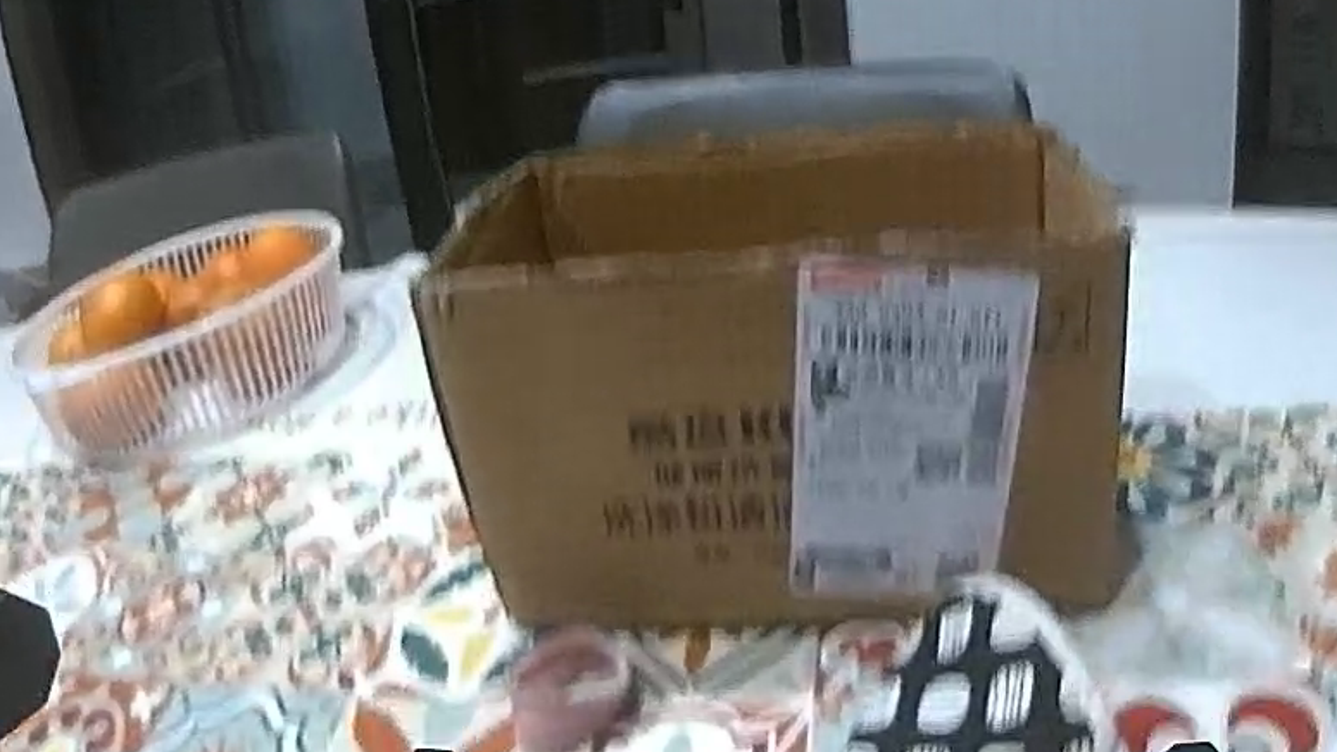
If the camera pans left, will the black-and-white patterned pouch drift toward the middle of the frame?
no
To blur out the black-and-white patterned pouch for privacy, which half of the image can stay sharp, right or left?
left
